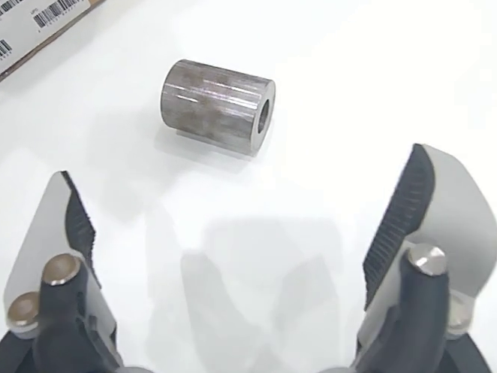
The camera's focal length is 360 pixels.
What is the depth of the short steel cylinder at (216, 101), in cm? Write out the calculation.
True size ≈ 3.8 cm
Endpoints: (207, 142), (225, 68)
Size in pixels = √((225 - 207)² + (142 - 68)²) = 76 px
Distance from the camera = focal length × true size / size in pixels = 360 × 3.8 / 76 = 18.0 cm
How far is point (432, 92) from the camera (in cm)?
19.8
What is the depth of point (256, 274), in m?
0.172
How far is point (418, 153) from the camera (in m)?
0.097
